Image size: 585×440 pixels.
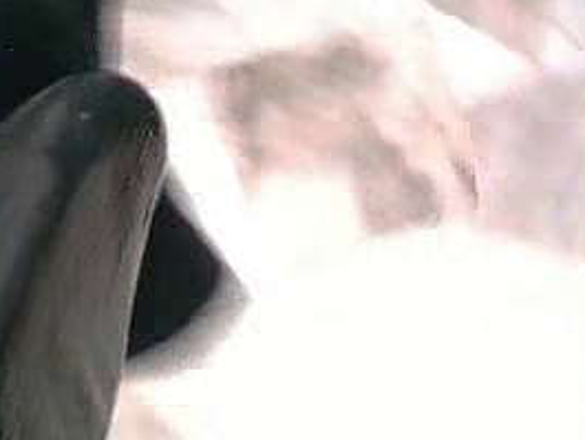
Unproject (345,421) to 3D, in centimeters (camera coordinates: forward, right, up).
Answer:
(91.5, 5.5, -20.2)

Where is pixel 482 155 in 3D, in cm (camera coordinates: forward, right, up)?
(115.5, 25.0, 8.6)

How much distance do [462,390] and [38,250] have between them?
93.6 cm

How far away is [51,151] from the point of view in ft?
0.251

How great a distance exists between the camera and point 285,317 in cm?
96.1

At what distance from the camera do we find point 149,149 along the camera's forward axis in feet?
0.311

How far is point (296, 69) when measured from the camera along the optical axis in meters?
1.159

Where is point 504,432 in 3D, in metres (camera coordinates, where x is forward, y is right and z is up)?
(0.949, 0.224, -0.221)

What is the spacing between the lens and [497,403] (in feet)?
3.162

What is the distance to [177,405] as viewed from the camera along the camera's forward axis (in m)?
0.885

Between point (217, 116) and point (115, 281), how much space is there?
1015 mm

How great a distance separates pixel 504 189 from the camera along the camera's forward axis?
1.129m

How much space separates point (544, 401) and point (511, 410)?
44 millimetres

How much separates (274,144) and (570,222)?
1.281ft

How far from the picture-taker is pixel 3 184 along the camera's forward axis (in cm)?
7.1

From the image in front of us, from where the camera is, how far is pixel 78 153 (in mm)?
78
